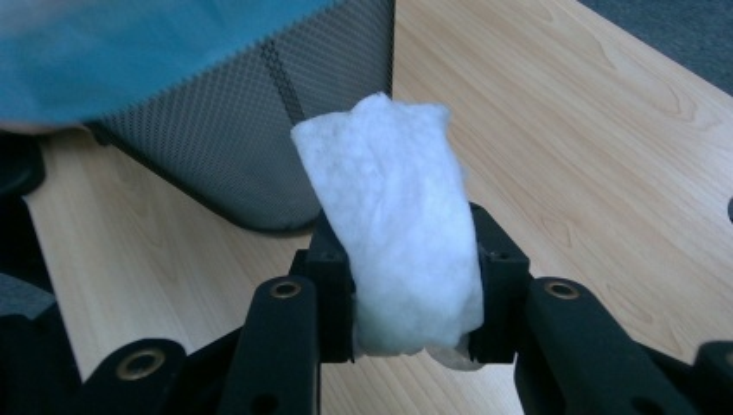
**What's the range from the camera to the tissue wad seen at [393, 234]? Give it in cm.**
Approximately 7.9 centimeters.

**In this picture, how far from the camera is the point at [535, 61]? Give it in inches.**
Approximately 15.0 inches.

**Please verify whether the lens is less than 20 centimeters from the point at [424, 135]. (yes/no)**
Yes.

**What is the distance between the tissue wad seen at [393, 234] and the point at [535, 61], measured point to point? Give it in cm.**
Approximately 37.9 centimeters.

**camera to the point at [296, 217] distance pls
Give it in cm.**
Approximately 30.4 centimeters.

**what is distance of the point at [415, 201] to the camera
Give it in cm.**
Approximately 8.1 centimeters.

